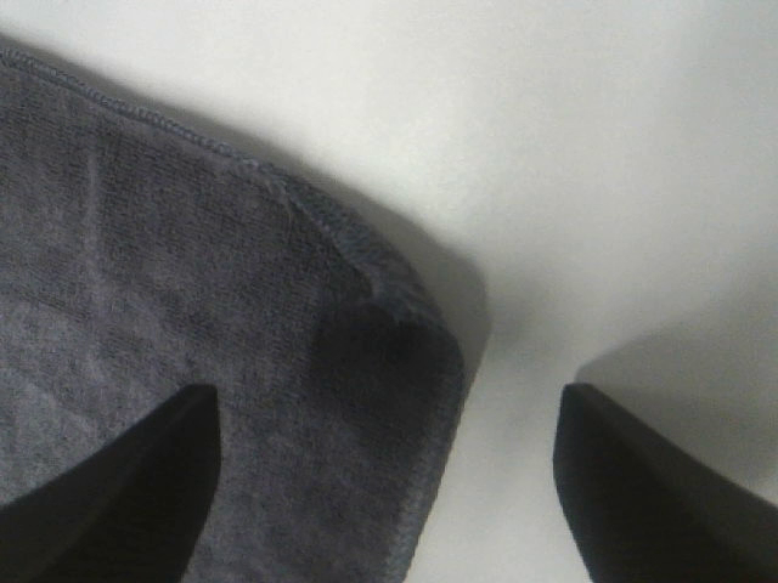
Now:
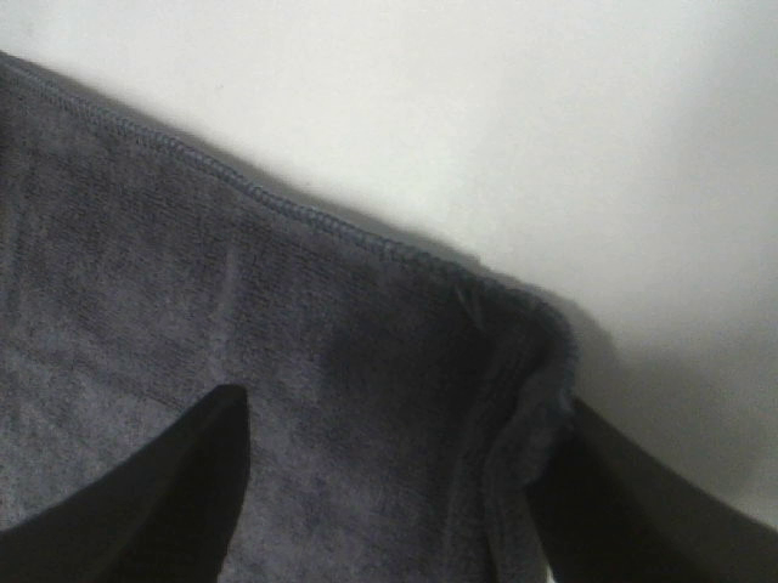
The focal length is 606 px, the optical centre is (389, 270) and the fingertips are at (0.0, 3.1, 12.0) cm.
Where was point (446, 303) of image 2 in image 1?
[272, 188]
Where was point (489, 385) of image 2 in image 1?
[315, 258]
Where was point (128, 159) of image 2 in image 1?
out of view
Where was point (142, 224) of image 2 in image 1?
[15, 140]
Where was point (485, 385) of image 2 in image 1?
[312, 258]
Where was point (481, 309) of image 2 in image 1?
[299, 193]
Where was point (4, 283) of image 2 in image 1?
out of view
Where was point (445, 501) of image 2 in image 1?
[291, 366]
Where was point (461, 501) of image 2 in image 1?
[305, 365]
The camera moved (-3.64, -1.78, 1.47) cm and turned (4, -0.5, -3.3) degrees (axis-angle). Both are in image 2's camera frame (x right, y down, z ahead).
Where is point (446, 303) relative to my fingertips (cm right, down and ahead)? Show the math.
Same point in image 1: (272, 188)
Lens distortion: small
With the camera's turn undone = (272, 188) rotated by (-4, 0.5, 3.3) degrees = (282, 224)
Parallax in x = 282 − 446 = -164 px
Pixels from centre = 282 − 389 = -107 px
Depth = (focal length × move right − pixels from centre × move ahead) ÷ parallax = (606 × (-3.64) − (-107) × 1.47) ÷ (-164) = (-2205.84 − (-157.29)) ÷ (-164) = -2048.55 ÷ (-164) = 12.5 cm
Right of the camera = (x − centre x) × depth ÷ focal length = (446 − 389) × 12.5 ÷ 606 = 1.2 cm
Down from the camera = (y − centre y) × depth ÷ focal length = (303 − 270) × 12.5 ÷ 606 = 0.7 cm
From the fingertips = (right, down, depth) − fingertips = (1.2, 0.7, 12.5) − (0.0, 3.1, 12.0) = (1.2, -2.4, 0.5) cm
Between the fingers? no
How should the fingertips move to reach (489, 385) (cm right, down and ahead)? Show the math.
Same point in image 1: (315, 258)
Lens distortion: small
With the camera's turn undone = (315, 258) rotated by (-4, 0.5, 3.3) degrees = (320, 296)
Parallax in x = 320 − 489 = -169 px
Pixels from centre = 320 − 389 = -69 px
Depth = (focal length × move right − pixels from centre × move ahead) ÷ parallax = (606 × (-3.64) − (-69) × 1.47) ÷ (-169) = (-2205.84 − (-101.43)) ÷ (-169) = -2104.41 ÷ (-169) = 12.5 cm
Right of the camera = (x − centre x) × depth ÷ focal length = (489 − 389) × 12.5 ÷ 606 = 2.1 cm
Down from the camera = (y − centre y) × depth ÷ focal length = (385 − 270) × 12.5 ÷ 606 = 2.4 cm
From the fingertips = (right, down, depth) − fingertips = (2.1, 2.4, 12.5) − (0.0, 3.1, 12.0) = (2.1, -0.7, 0.5) cm
Between the fingers? maybe
